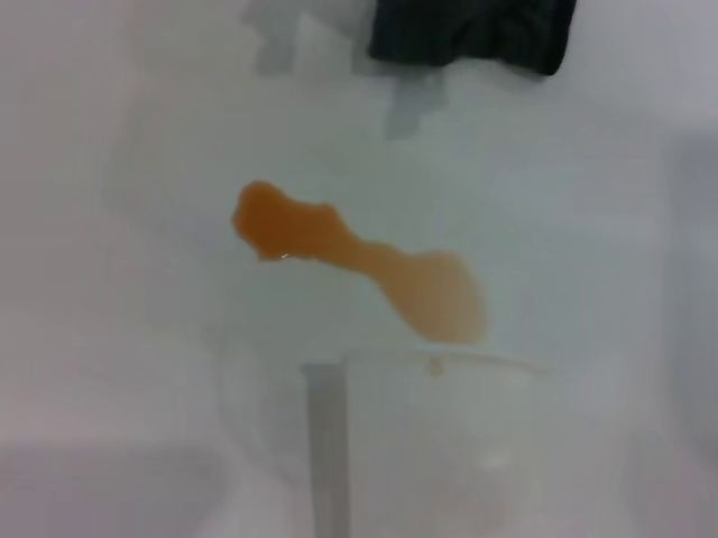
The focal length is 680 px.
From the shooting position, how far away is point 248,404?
0.270 m

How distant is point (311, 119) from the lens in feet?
1.067

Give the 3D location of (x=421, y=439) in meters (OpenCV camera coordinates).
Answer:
(0.028, 0.068, 0.278)

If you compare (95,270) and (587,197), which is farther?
(587,197)

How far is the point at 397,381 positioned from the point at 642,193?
16.4cm

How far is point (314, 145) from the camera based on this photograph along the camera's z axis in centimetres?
32.0

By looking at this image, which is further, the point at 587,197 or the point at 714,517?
the point at 587,197

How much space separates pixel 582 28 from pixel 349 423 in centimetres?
25.5

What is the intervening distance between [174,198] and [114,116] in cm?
4.8

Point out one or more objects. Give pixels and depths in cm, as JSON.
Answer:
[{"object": "stains", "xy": [359, 260], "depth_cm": 30.3}]

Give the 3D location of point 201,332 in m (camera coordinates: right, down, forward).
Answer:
(-0.061, 0.025, 0.278)

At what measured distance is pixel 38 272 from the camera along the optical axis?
0.275 m

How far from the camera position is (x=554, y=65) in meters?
0.359

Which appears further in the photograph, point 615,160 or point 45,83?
point 615,160

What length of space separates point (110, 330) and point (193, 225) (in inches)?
2.19

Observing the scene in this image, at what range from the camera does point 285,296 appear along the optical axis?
11.42 inches

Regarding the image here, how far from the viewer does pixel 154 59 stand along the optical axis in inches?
12.64

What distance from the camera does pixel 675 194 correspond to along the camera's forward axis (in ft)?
1.144
